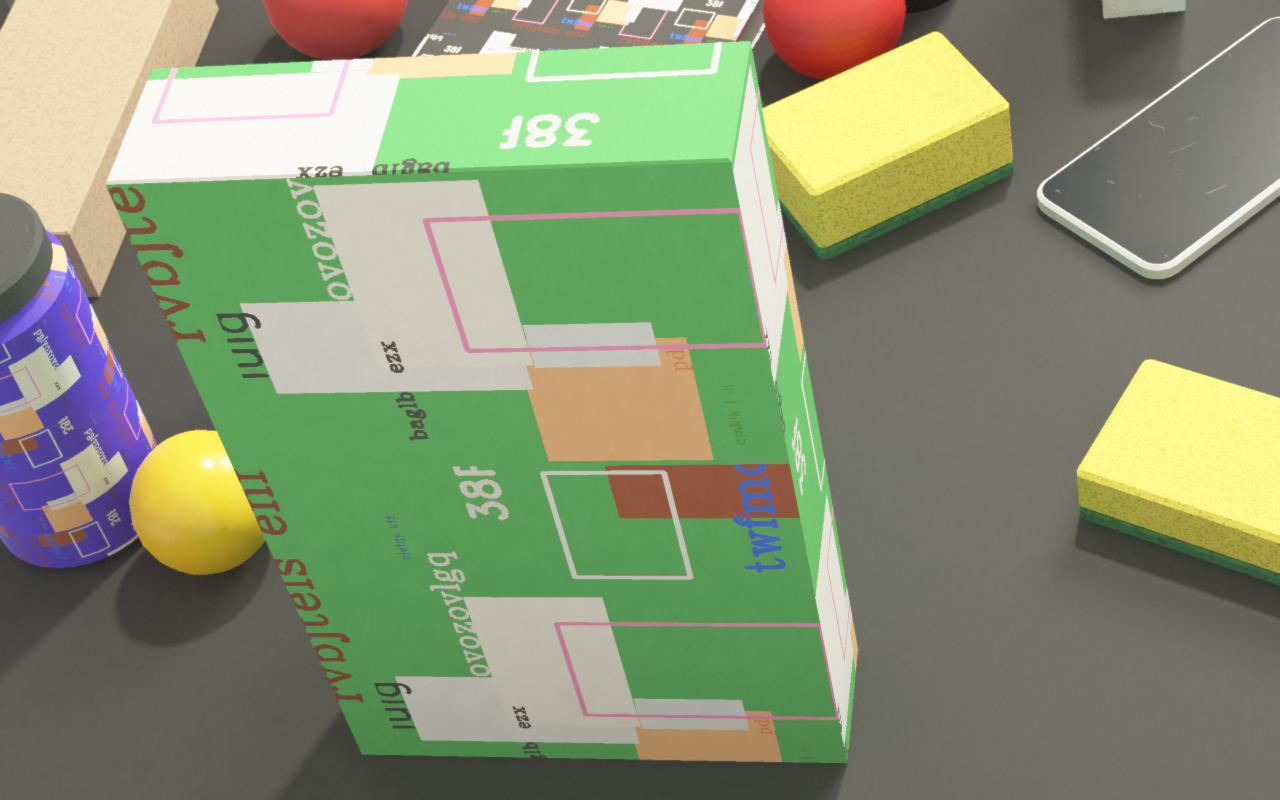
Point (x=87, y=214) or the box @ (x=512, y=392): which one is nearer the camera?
The box @ (x=512, y=392)

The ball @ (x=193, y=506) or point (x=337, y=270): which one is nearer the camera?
Point (x=337, y=270)

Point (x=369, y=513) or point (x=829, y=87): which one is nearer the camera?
Point (x=369, y=513)

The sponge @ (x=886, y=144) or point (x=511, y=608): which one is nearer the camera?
Point (x=511, y=608)

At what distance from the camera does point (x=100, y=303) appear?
108.8 cm

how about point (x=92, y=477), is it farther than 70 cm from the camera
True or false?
True

